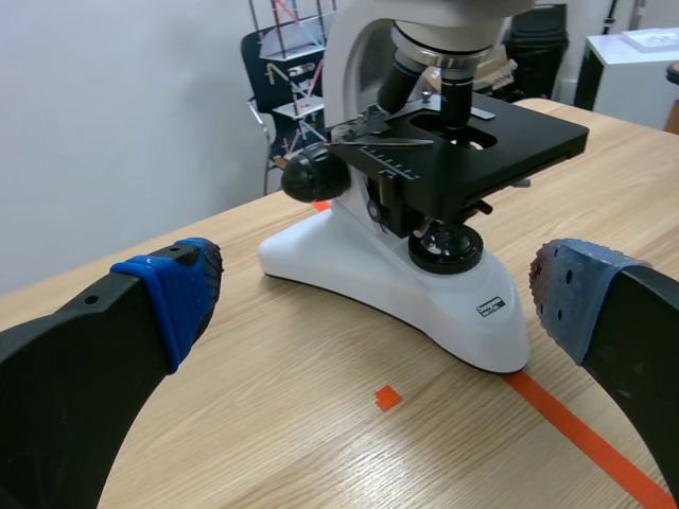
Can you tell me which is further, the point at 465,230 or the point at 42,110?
the point at 42,110

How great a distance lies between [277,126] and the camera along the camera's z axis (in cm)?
142.8

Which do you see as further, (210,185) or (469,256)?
(210,185)

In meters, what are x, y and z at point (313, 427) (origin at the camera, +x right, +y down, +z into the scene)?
(-0.024, 0.134, 0.336)

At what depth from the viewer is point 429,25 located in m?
0.24

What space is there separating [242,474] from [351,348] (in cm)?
14.1

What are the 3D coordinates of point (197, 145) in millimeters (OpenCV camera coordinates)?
(-507, -407, 1452)

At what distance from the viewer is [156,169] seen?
1.39m

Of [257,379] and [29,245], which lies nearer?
[257,379]

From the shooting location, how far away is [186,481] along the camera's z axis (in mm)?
313

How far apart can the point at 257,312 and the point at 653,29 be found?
274.8cm

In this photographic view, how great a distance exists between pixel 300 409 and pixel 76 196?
1255mm

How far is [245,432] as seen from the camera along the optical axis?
0.34m

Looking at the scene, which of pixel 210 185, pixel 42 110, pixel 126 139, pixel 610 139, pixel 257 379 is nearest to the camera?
pixel 257 379

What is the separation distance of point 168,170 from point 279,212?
3.269 feet

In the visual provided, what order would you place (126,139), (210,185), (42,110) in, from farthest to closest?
(210,185) > (126,139) > (42,110)

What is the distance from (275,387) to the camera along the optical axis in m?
0.37

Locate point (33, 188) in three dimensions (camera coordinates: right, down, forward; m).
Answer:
(-0.902, -0.216, 1.203)

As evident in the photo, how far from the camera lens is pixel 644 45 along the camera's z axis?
1956mm

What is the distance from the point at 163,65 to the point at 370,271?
4.030ft

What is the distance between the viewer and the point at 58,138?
1195 mm

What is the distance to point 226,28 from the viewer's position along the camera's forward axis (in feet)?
4.43

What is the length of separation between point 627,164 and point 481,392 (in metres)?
0.46
